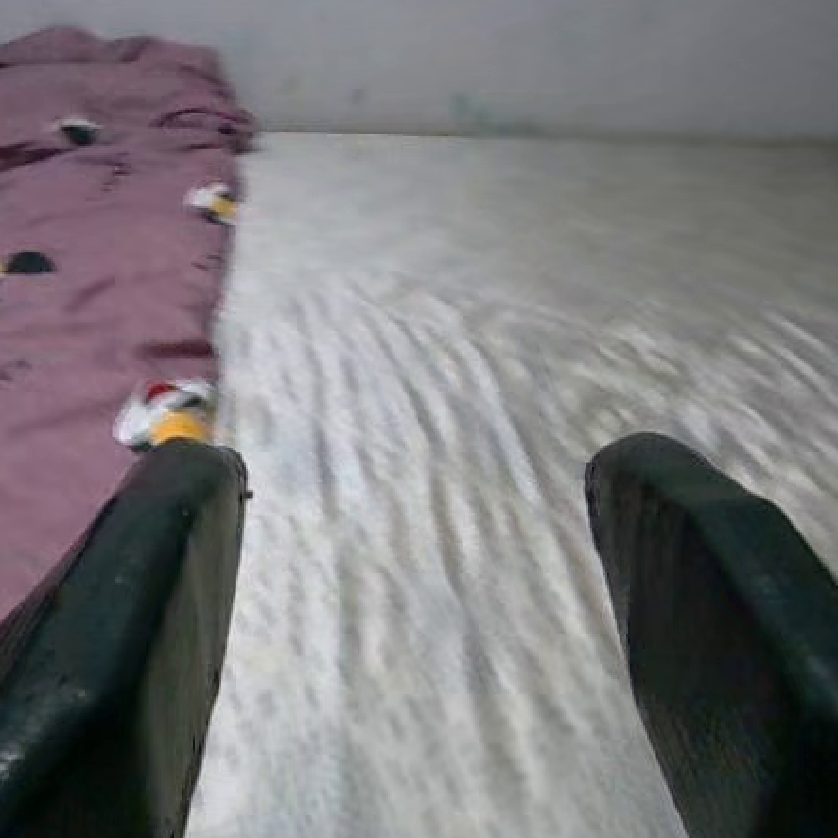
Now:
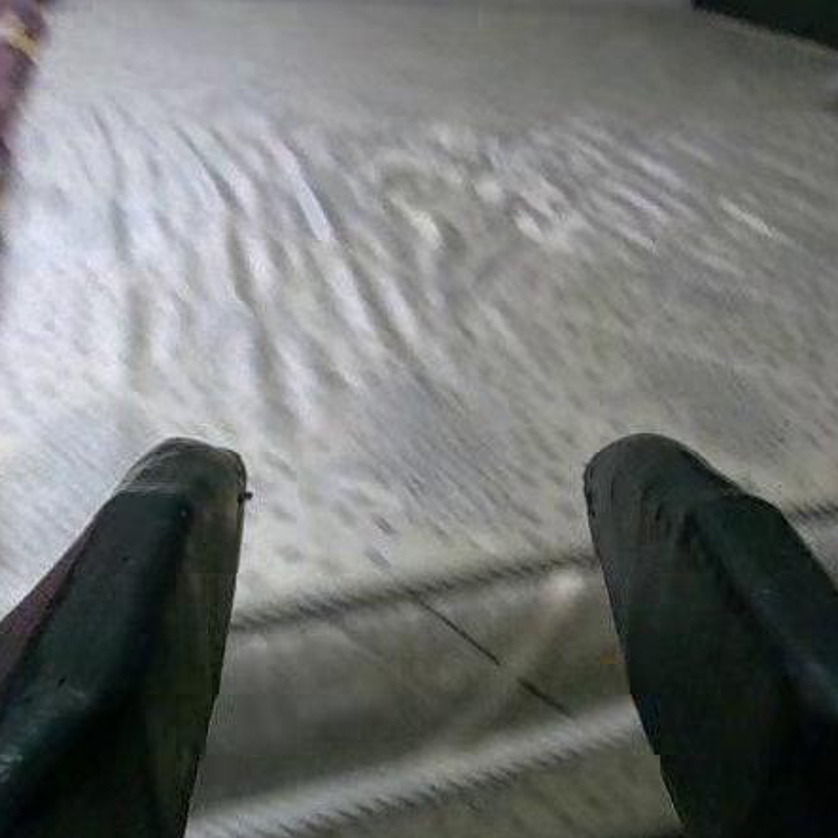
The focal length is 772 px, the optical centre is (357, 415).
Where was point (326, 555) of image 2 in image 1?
out of view
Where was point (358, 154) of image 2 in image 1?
[553, 363]
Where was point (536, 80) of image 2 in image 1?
[730, 252]
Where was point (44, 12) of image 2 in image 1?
[240, 163]
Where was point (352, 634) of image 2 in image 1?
out of view
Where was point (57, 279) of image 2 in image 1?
[268, 537]
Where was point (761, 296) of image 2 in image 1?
out of view
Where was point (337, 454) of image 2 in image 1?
[565, 835]
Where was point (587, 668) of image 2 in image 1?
out of view
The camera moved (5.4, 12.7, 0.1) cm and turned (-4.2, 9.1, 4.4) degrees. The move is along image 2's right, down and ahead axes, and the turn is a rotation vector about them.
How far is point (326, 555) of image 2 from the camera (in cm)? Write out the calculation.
Same point in image 1: out of view, so can't triangulate
Depth ~ 29.1 cm
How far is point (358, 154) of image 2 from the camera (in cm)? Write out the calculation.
Same point in image 1: (553, 363)
Lens distortion: small
With the camera's turn undone = (553, 363) rotated by (4.2, -9.1, -4.4) degrees = (421, 298)
Disparity in y = 298 - 154 = 144 px
Pixels from centre = 298 - 415 = -117 px
Depth = (focal length * move down - pixels from centre * move ahead) / disparity = (772 * 12.7 - (-117) * 0.1) / 144 = (9804.4 - (-11.7)) / 144 = 9816.1 / 144 = 68.2 cm
